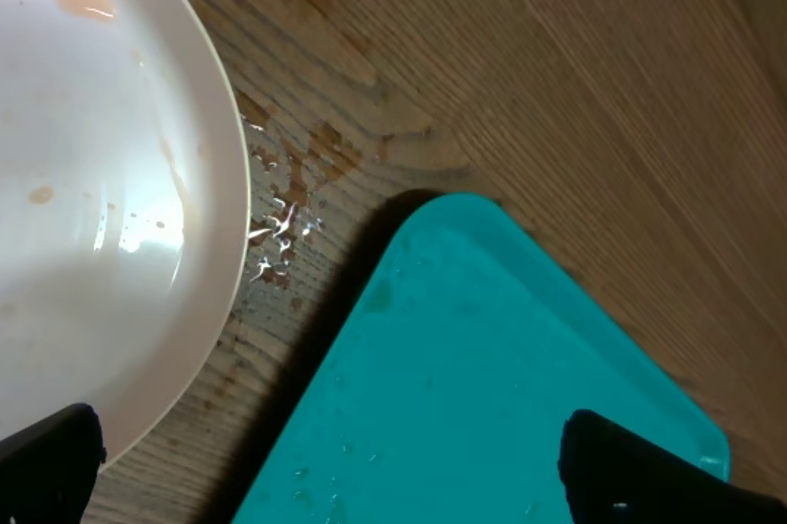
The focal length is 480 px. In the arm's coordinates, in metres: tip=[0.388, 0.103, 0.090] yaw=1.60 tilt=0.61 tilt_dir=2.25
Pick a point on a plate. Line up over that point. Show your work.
Plate: at (6, 216)
Going straight down, the gripper lands at: (222, 342)
Error right in the picture ≈ -0.061 m
Error up in the picture ≈ 0.042 m
Picture right, in the arm's axes = (cos(yaw), sin(yaw)) = (cos(1.60), sin(1.60)) = (-0.029, 1.000)
Picture up, in the arm's axes = (-sin(yaw), cos(yaw)) = (-1.000, -0.029)
Move = error right × picture right + error up × picture up = -0.061 × (-0.029, 1.000) + 0.042 × (-1.000, -0.029) = (-0.040, -0.062) m
Goal = tip + move = (0.388, 0.103) + (-0.040, -0.062) = (0.348, 0.041) m
Length of the move = √((-0.040)² + (-0.062)²) = 0.074 m
Lined up before moving (within 0.02 m)? 0.074 ≥ 0.02, so no
